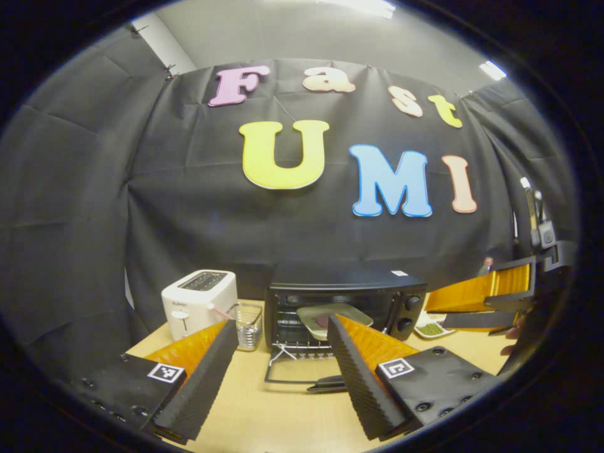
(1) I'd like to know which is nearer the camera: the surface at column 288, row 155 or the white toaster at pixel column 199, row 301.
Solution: white toaster at pixel column 199, row 301
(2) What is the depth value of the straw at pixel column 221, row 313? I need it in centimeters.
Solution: 37
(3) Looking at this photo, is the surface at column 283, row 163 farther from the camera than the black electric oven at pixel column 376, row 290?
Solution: yes
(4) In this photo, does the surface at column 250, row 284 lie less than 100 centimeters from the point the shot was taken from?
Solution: yes
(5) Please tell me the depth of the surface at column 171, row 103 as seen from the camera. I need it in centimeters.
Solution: 67
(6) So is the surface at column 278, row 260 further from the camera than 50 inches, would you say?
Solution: no
